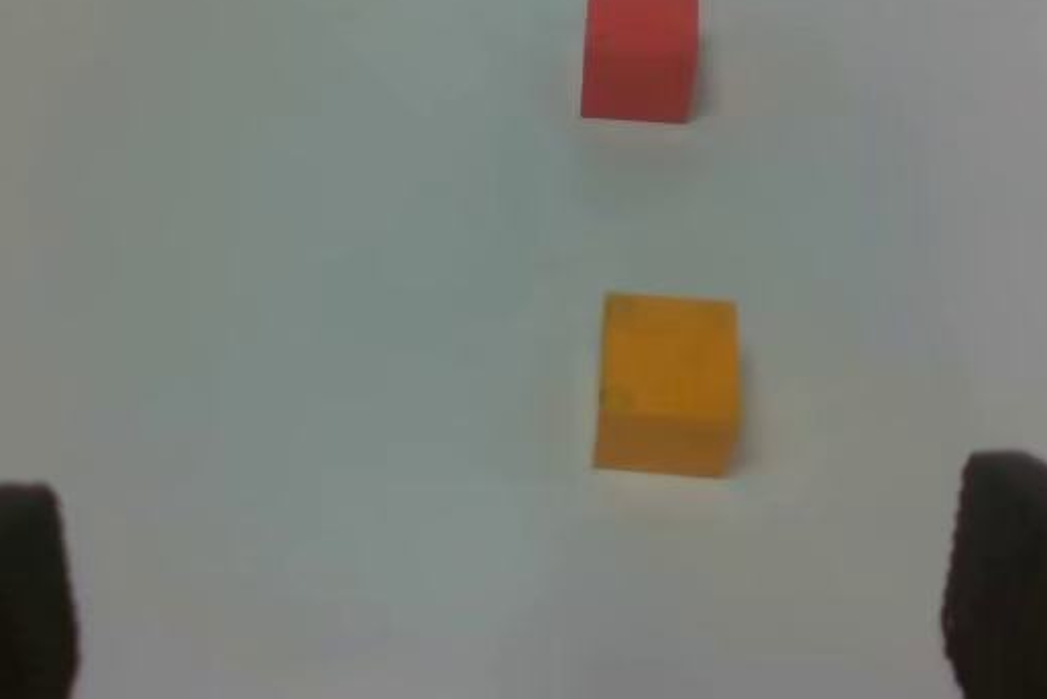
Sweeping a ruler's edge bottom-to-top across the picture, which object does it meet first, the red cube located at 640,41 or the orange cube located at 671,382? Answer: The orange cube.
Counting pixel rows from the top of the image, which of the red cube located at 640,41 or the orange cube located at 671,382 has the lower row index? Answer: The red cube.
